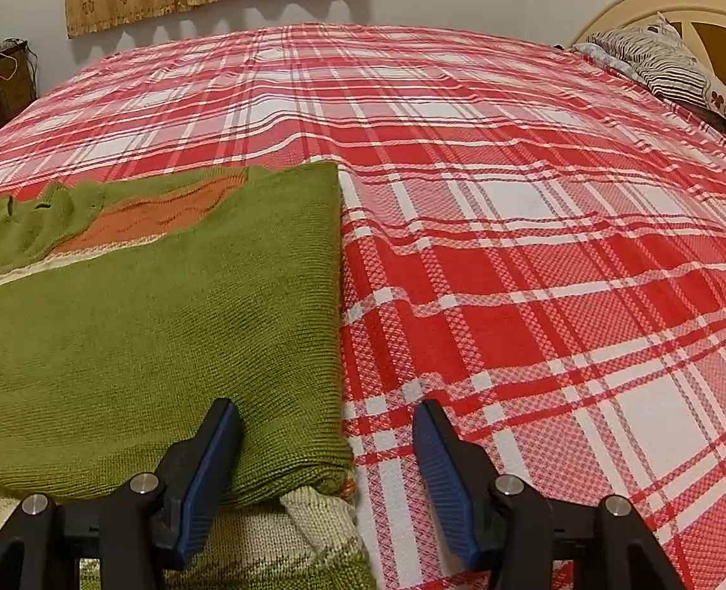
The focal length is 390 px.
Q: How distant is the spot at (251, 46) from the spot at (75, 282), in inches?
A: It comes to 26.9in.
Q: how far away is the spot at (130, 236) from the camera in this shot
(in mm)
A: Its depth is about 180mm.
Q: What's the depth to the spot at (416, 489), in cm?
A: Estimated at 10.3cm.
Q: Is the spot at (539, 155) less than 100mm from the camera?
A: No.
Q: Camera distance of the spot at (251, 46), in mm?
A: That's 631mm.
